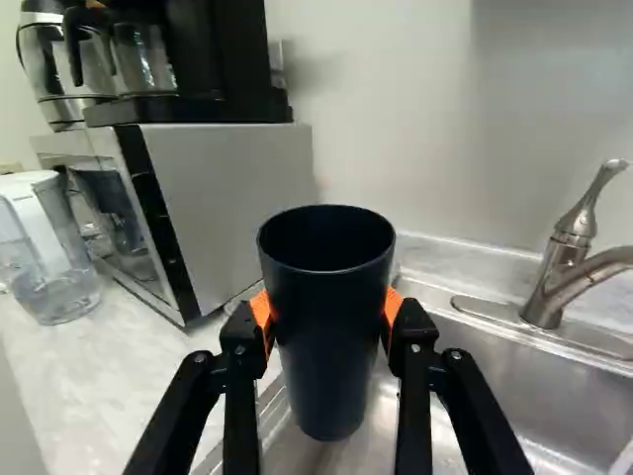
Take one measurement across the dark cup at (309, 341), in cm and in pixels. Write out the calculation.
True size ≈ 16.4 cm
Edge pixels: (297, 422), (331, 205)
Apparent size = sqrt((331 - 297)^2 + (422 - 205)^2) = 220 px
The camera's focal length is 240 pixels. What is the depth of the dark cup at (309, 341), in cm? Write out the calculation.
Depth = focal length * true size / apparent size = 240 * 16.4 / 220 = 17.9 cm
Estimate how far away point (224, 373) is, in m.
0.115
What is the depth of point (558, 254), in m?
0.337
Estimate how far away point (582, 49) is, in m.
0.321
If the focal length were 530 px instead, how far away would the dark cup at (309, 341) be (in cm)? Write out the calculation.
Depth = focal length * true size / apparent size = 530 * 16.4 / 220 = 39.5 cm
